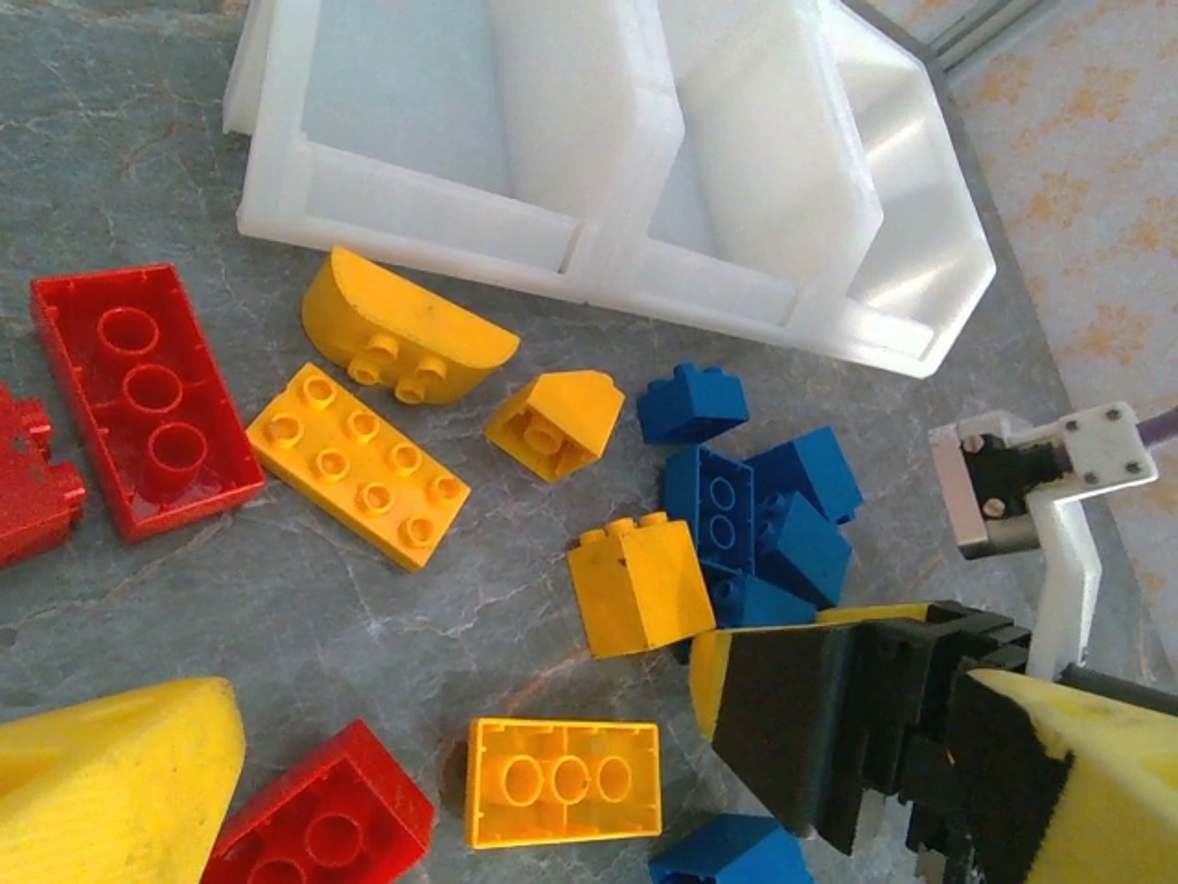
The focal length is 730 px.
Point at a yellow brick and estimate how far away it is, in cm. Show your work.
Pixel: (317, 433)
Edge pixels: (272, 401), (443, 535)
Size in the image = √((443 - 272)² + (535 - 401)²) = 217 px
True size ≈ 6.2 cm
Distance = focal length × true size / size in the image = 730 × 6.2 / 217 = 20.9 cm
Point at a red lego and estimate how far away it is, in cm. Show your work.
Pixel: (137, 372)
Edge pixels: (98, 272), (197, 518)
Size in the image = √((197 - 98)² + (518 - 272)²) = 265 px
True size ≈ 6.5 cm
Distance = focal length × true size / size in the image = 730 × 6.5 / 265 = 17.9 cm
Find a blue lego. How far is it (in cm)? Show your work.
Pixel: (685, 409)
Edge pixels: (637, 403), (746, 403)
Size in the image = 746 - 637 = 109 px
True size ≈ 4.4 cm
Distance = focal length × true size / size in the image = 730 × 4.4 / 109 = 29.5 cm
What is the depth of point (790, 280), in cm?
32.0
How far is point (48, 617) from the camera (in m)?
0.167
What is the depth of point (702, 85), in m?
0.386
